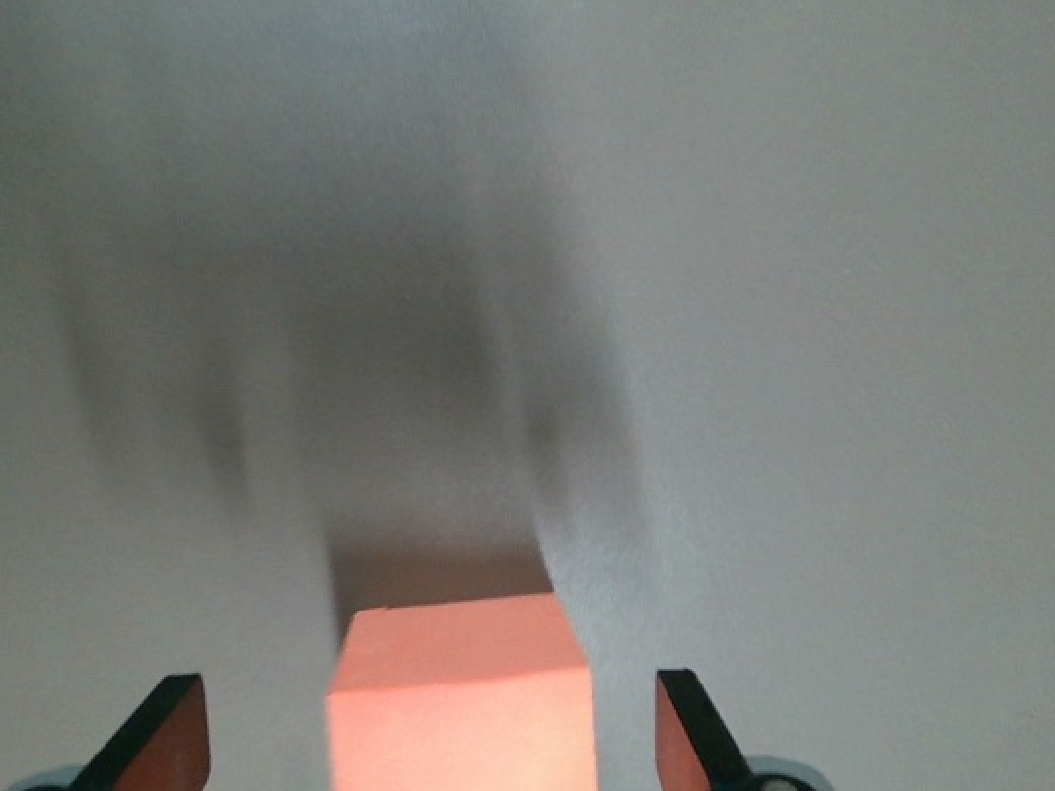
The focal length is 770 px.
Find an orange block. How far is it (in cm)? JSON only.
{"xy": [460, 703], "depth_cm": 18.1}
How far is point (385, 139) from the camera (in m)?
0.228
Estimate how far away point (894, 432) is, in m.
0.239
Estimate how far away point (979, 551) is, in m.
0.243
